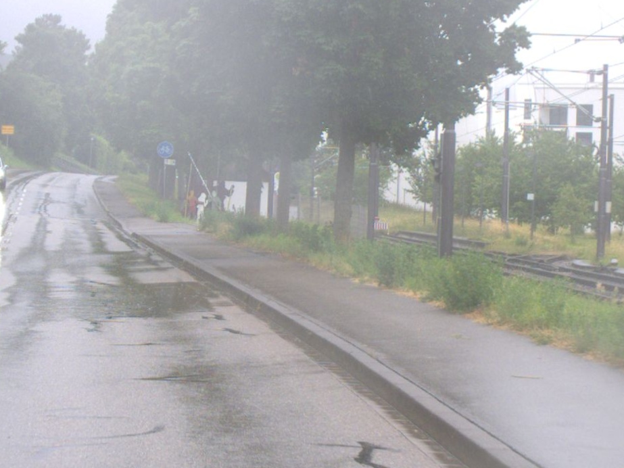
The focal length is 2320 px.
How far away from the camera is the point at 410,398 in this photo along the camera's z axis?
16420mm

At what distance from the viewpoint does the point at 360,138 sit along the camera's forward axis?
151 ft

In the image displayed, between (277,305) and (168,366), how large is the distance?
8894 millimetres

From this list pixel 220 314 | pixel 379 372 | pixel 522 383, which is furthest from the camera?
pixel 220 314

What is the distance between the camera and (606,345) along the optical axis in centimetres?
1938

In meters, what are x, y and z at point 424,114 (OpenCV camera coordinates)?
(2.10, -2.22, 43.56)

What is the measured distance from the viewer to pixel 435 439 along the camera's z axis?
1443 centimetres

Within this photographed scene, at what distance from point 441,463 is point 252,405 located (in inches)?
142

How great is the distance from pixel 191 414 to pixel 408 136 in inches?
1125

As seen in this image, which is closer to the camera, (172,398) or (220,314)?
(172,398)

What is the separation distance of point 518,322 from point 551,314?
37.1 inches

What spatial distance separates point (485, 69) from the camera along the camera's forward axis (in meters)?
43.1

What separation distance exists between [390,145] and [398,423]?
28.9 m

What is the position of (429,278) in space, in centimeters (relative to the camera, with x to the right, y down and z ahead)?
(157, 59, 3113)

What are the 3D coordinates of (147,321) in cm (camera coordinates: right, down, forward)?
(-185, 98, 2593)

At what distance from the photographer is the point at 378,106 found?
43439mm

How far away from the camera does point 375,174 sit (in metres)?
44.7

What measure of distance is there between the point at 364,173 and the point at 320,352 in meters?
23.1

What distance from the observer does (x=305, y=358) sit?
20.7m

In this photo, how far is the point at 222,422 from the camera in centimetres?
1521

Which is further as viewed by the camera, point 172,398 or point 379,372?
point 379,372

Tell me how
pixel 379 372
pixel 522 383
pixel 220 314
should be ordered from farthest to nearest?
pixel 220 314
pixel 379 372
pixel 522 383

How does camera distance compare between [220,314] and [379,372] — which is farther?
[220,314]
